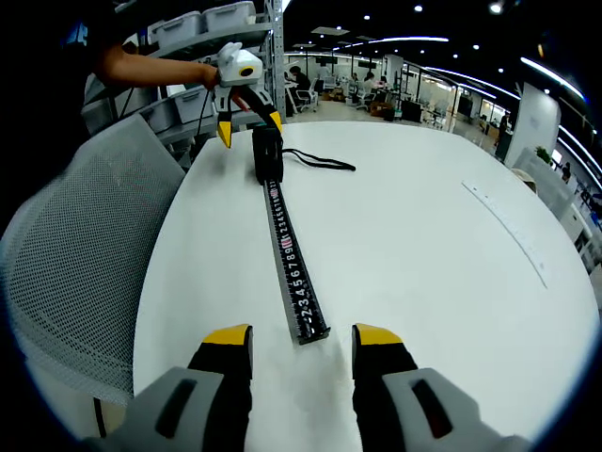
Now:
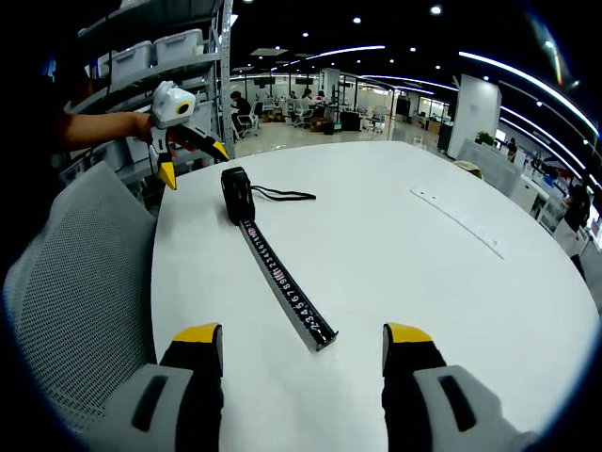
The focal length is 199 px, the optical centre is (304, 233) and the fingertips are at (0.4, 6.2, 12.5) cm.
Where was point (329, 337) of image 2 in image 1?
[318, 332]
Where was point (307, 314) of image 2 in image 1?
[303, 295]
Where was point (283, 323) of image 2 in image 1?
[275, 299]
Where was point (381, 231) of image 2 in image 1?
[422, 218]
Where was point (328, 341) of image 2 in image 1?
[316, 336]
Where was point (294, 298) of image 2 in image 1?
[295, 273]
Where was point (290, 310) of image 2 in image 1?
[285, 286]
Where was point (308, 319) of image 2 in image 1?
[301, 302]
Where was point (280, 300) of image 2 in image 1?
[279, 272]
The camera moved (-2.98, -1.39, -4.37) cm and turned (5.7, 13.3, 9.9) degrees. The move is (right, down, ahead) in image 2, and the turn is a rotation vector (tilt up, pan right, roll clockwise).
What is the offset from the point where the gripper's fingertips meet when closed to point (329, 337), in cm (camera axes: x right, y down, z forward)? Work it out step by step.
Same point in image 1: (318, 332)
Lens distortion: small
Without the rotation = (318, 332) rotated by (-5.7, -13.3, -9.9) degrees = (291, 358)
Parallax in x = 291 − 329 = -38 px
Pixels from centre = 291 − 304 = -13 px
Depth = (focal length × move right − pixels from centre × move ahead) / parallax = (199 × (-2.98) − (-13) × (-4.37)) / (-38) = (-593.02 − 56.81) / (-38) = -649.83 / (-38) = 17.1 cm
Right of the camera ≈ 2.3 cm
Down from the camera ≈ 9.9 cm
From the fingertips = (right, down, depth) − fingertips = (2.3, 9.9, 17.1) − (0.4, 6.2, 12.5) = (1.9, 3.7, 4.6) cm
Between the fingers? no
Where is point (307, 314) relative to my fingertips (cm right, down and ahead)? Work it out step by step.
Same point in image 1: (303, 295)
Lens distortion: small
Without the rotation = (303, 295) rotated by (-5.7, -13.3, -9.9) degrees = (268, 323)
Parallax in x = 268 − 307 = -39 px
Pixels from centre = 268 − 304 = -36 px
Depth = (focal length × move right − pixels from centre × move ahead) / parallax = (199 × (-2.98) − (-36) × (-4.37)) / (-39) = (-593.02 − 157.32) / (-39) = -750.34 / (-39) = 19.2 cm
Right of the camera ≈ 0.3 cm
Down from the camera ≈ 8.2 cm
From the fingertips = (right, down, depth) − fingertips = (0.3, 8.2, 19.2) − (0.4, 6.2, 12.5) = (-0.1, 2.0, 6.7) cm
Between the fingers? no
